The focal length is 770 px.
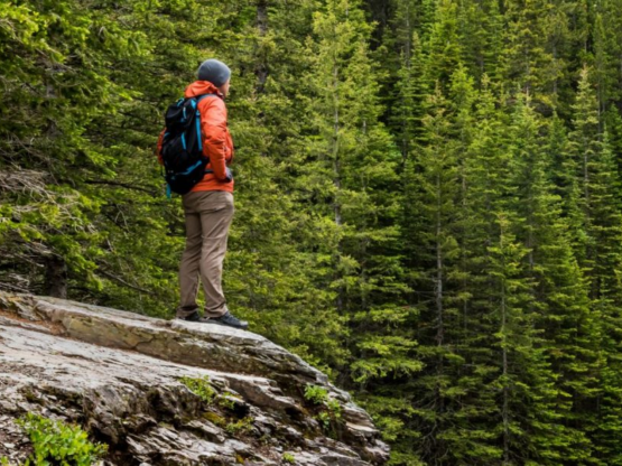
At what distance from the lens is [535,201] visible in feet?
126

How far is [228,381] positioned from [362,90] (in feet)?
73.2

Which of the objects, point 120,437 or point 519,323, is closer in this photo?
point 120,437

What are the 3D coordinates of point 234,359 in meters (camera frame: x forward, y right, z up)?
(6.94, -0.66, -1.12)

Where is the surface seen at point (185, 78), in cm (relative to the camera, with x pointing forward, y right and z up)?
(1278, -200, 249)

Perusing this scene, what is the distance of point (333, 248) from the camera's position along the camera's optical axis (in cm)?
2399

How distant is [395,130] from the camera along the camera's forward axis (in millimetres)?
49395

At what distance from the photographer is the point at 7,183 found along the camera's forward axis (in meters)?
7.88

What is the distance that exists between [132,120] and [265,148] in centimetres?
498

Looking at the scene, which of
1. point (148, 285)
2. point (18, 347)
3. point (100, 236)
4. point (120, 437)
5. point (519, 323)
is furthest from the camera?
point (519, 323)

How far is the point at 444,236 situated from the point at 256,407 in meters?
26.7

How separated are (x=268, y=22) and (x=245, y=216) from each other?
659 inches

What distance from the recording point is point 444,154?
33031 millimetres

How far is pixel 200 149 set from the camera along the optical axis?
6.89 m

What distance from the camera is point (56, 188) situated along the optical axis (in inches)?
326

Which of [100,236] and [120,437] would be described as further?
[100,236]

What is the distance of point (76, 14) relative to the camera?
8245 millimetres

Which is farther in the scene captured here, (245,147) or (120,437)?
(245,147)

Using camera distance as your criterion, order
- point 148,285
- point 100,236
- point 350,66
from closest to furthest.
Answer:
point 100,236 → point 148,285 → point 350,66

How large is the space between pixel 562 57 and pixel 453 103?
30.8 meters

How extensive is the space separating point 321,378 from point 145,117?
7.04 metres

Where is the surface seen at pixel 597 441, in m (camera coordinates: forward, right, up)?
(34.38, 13.30, -9.74)

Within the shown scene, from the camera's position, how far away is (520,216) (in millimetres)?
37631
